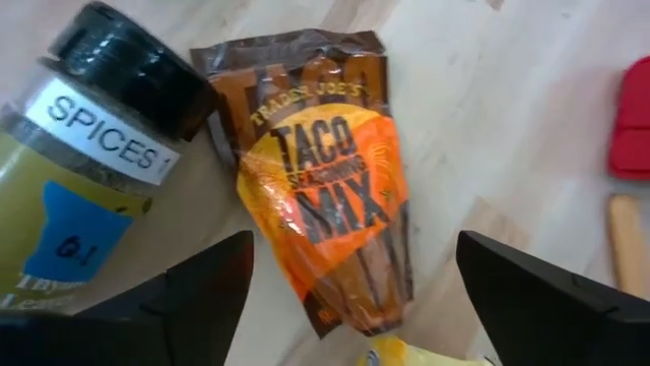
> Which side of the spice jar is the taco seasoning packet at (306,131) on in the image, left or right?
right
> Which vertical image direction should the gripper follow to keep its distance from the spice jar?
down
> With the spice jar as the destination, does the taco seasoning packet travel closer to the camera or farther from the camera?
closer
